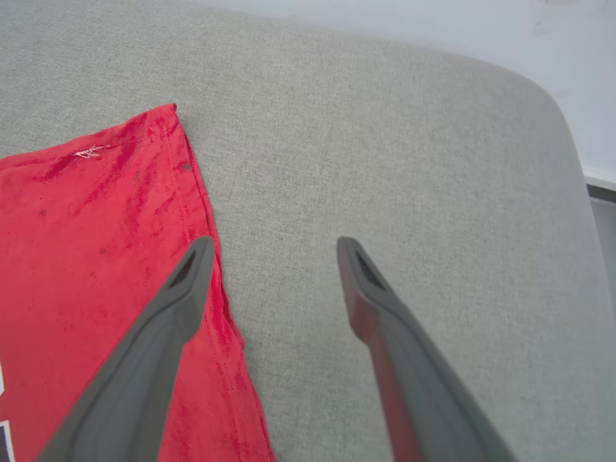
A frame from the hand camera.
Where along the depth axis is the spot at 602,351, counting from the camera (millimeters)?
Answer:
251 mm.
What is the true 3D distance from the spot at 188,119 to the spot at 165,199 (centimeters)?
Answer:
7.9 cm.
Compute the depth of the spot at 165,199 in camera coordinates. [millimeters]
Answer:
223 mm.
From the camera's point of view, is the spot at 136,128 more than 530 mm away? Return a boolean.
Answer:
False
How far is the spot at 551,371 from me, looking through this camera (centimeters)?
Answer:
23.5 cm.
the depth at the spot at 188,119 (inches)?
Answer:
10.1 in.
